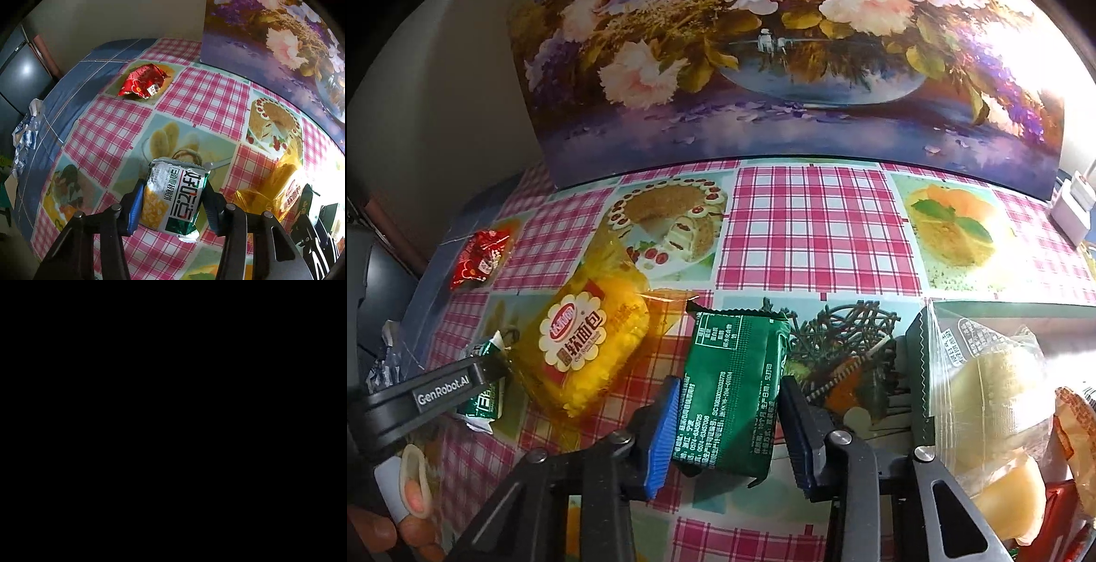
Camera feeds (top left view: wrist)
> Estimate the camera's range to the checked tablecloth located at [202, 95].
About 18.4 cm.
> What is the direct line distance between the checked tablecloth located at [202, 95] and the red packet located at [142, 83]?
About 8.9 cm.
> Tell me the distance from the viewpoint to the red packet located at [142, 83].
About 16.8 cm.
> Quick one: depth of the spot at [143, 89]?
About 17.1 cm.
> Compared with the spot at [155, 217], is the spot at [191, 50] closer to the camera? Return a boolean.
False
